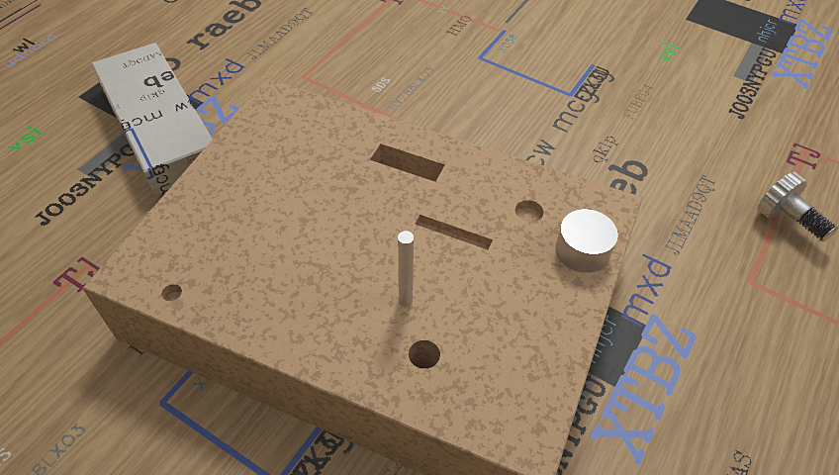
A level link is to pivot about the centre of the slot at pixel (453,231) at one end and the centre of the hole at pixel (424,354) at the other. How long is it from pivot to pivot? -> 6 centimeters
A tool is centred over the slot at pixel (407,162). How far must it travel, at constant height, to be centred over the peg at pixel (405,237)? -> 7 centimeters
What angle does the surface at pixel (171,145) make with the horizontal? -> 0°
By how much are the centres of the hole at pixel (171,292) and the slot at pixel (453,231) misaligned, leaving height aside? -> 11 centimeters
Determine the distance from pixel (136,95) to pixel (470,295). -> 21 centimeters
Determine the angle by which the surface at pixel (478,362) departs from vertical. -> 90°
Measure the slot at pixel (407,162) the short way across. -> 1 centimeter
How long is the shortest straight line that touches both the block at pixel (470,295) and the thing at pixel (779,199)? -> 7 centimeters
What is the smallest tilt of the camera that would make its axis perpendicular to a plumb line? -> 53°
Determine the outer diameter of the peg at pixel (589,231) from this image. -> 2 centimeters
